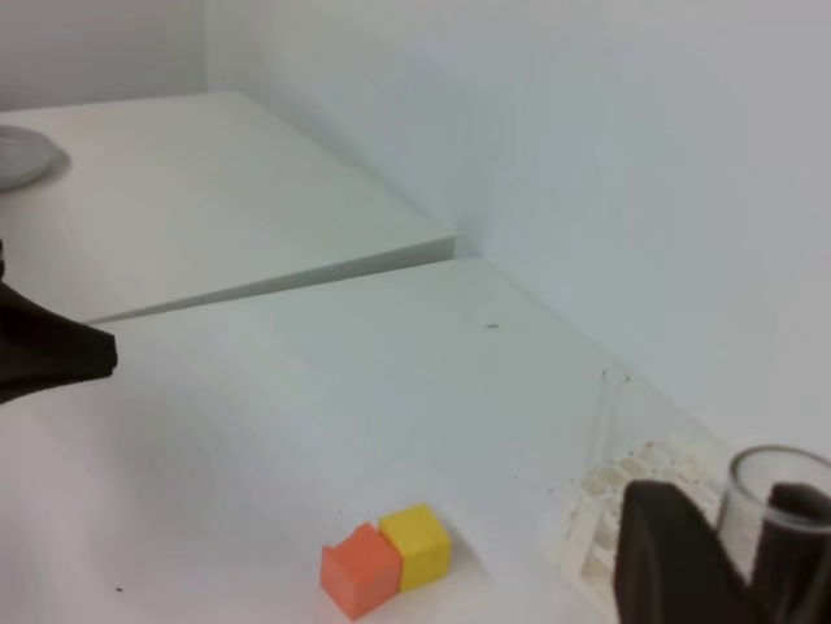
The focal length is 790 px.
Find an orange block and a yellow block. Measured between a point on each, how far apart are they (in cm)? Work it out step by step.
Orange block: at (361, 568), depth ≈ 43.9 cm
Yellow block: at (417, 533), depth ≈ 46.8 cm
Difference in the image plane ≈ 3.4 cm
Depth difference = 46.8 - 43.9 = 2.9 cm
Total distance = √(difference in the image plane² + depth difference²) = √(3.4² + 2.9²) = 4.5 cm
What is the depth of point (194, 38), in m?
1.496
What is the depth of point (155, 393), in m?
0.610
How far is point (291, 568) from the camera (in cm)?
48.2
